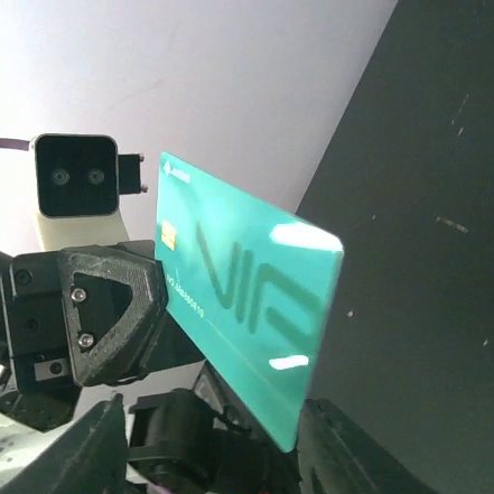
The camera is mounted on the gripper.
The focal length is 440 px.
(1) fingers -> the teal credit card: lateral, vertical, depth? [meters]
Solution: 0.009 metres to the right, 0.026 metres up and 0.022 metres forward, gripper frame.
